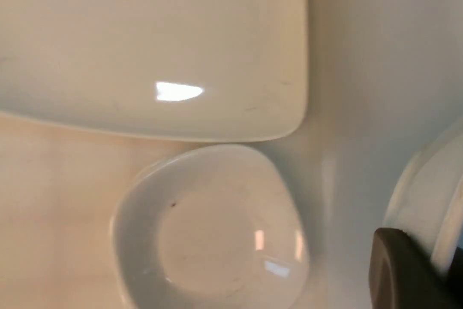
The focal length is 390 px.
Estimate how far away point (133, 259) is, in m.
0.228
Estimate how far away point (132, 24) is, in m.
0.258
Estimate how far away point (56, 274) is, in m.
0.240
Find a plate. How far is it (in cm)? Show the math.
Location: (211, 246)
Opposite edges: (112, 226), (301, 226)
Apparent span = 301 - 112 = 189 px
True span ≈ 12.0 cm
Distance = focal length · true span / apparent span = 390 · 12.0 / 189 = 24.8 cm
